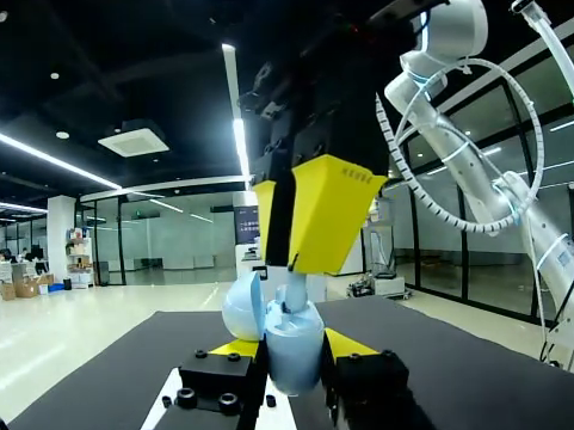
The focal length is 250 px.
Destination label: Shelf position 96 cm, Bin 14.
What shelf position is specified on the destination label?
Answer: The specified shelf position is 96 cm.
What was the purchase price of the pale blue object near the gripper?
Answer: The price cannot be determined from the photo.
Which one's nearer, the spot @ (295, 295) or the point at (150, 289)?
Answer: the spot @ (295, 295)
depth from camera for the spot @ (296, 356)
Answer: 3.3 inches
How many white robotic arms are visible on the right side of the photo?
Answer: One robotic arm.
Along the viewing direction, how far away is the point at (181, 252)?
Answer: 191.6 inches
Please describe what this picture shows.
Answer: The picture shows black and yellow gripper parts around a small pale blue object with an open lid, above a dark table in a large indoor space with glass partitions and a white robotic arm on the right.
